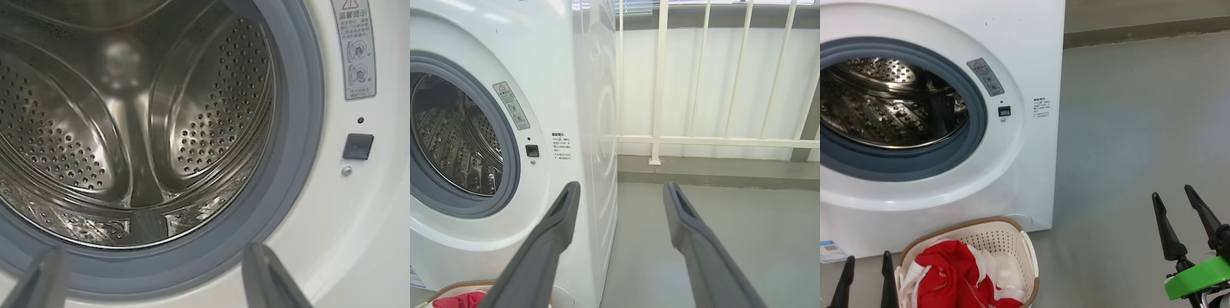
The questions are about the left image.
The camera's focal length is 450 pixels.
Does point (207, 22) fall at a range of less than 110 centimetres from the camera? (Y/N)
Y.
How far off is point (310, 31) from whoever took this picture?
36.9 centimetres.
What distance is point (177, 29) from the camera at?
70.4 centimetres.
how far apart point (67, 176) and point (310, 31)
52.4 centimetres.
Point (151, 202) is further than point (267, 160) by how much?
39.9 centimetres.
For this image, determine the depth of point (67, 176).
76.5 centimetres.
Check whether the distance from the camera to point (387, 31) is below 20 centimetres. (Y/N)
N.
Measure point (207, 22) to point (177, 29), straight line.
4.6 centimetres.
